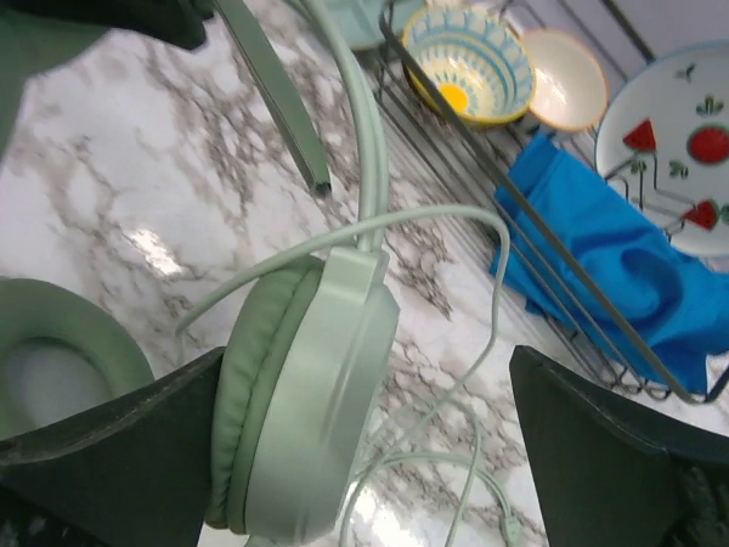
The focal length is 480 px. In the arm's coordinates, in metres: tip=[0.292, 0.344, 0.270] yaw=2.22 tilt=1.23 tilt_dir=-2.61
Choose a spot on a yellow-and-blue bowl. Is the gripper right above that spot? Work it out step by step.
Yellow-and-blue bowl: pixel (468, 54)
Going straight down, the gripper lands at: (372, 357)
Gap right in the picture ~ 0.137 m
Gap up in the picture ~ 0.328 m
Picture right, in the arm's axes = (cos(yaw), sin(yaw)) = (cos(2.22), sin(2.22)) = (-0.605, 0.797)
Picture up, in the arm's axes = (-sin(yaw), cos(yaw)) = (-0.797, -0.605)
Move = gap right * picture right + gap up * picture up = 0.137 * (-0.605, 0.797) + 0.328 * (-0.797, -0.605) = (-0.344, -0.089) m
Target = tip + move = (0.292, 0.344) + (-0.344, -0.089) = (-0.052, 0.255) m
Distance to move = sqrt((-0.344)**2 + (-0.089)**2) = 0.355 m
Lined up (within 0.02 m)? 0.355 >= 0.02, so no
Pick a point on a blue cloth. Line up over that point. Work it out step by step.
Blue cloth: pixel (693, 313)
Going straight down, the gripper lands at: (372, 357)
Gap right in the picture ~ 0.291 m
Gap up in the picture ~ 0.076 m
Picture right, in the arm's axes = (cos(yaw), sin(yaw)) = (cos(2.22), sin(2.22)) = (-0.605, 0.797)
Picture up, in the arm's axes = (-sin(yaw), cos(yaw)) = (-0.797, -0.605)
Move = gap right * picture right + gap up * picture up = 0.291 * (-0.605, 0.797) + 0.076 * (-0.797, -0.605) = (-0.237, 0.186) m
Target = tip + move = (0.292, 0.344) + (-0.237, 0.186) = (0.055, 0.530) m
Distance to move = sqrt((-0.237)**2 + 0.186**2) = 0.301 m
Lined up before the move (within 0.02 m)? 0.301 >= 0.02, so no
